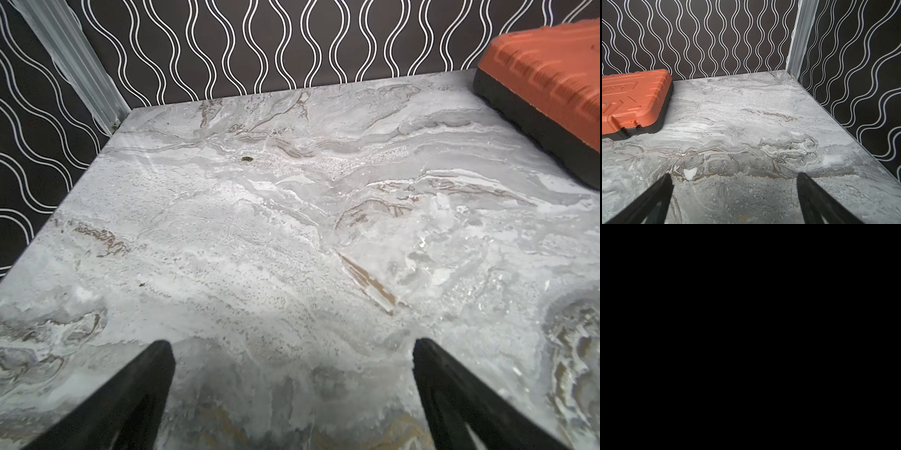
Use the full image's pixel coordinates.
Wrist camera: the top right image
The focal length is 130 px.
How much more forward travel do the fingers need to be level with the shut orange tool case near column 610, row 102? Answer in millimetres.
Roughly 156 mm.
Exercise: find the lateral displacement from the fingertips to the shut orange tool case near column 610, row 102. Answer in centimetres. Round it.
24 cm left to line up with the shut orange tool case near column 610, row 102.
